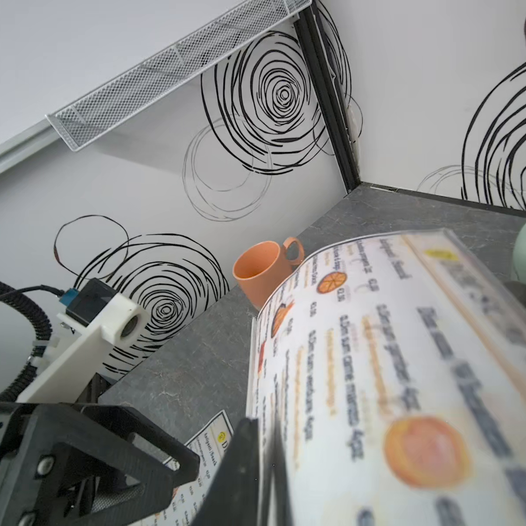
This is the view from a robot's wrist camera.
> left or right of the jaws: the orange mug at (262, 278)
left
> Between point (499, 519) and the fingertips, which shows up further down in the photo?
point (499, 519)
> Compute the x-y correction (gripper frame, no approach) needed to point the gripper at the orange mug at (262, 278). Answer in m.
left by 0.021 and down by 0.137
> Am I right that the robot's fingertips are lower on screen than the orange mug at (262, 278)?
yes
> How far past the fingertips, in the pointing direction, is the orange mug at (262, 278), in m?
0.336
